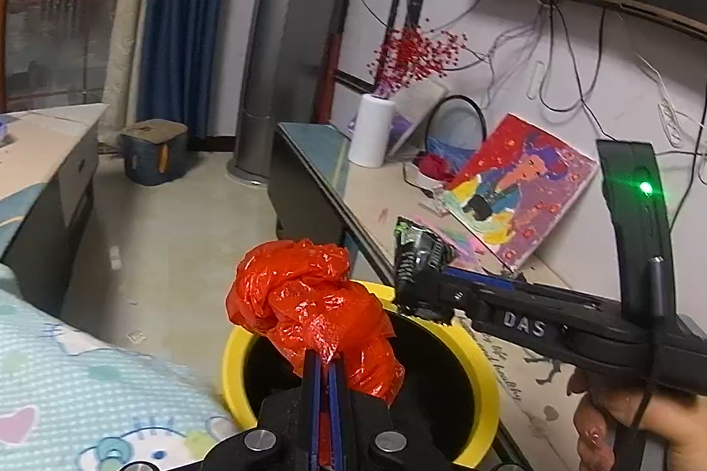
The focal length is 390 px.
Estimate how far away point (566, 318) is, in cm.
13.5
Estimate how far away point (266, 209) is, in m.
1.661
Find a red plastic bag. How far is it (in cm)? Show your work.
Pixel: (293, 292)
Edge pixels: (233, 283), (394, 334)
Size in pixels = √((394 - 233)² + (334 - 283)²) = 169 px
Physical size ≈ 6.6 cm
Distance = focal length · physical size / size in pixels = 390 · 6.6 / 169 = 15.2 cm
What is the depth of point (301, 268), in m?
0.152
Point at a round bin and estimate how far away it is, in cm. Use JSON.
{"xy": [448, 393], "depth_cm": 41.3}
